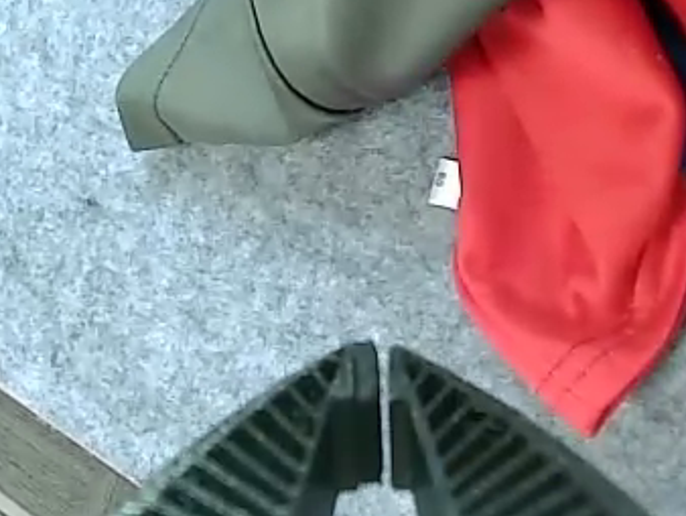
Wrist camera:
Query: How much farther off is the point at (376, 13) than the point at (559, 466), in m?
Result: 0.098 m
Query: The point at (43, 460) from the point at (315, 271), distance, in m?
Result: 0.968 m
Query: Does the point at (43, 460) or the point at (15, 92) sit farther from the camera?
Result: the point at (43, 460)
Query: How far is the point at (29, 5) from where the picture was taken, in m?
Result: 0.340 m
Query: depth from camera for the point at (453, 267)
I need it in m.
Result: 0.253 m
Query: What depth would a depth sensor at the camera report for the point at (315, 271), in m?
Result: 0.284 m
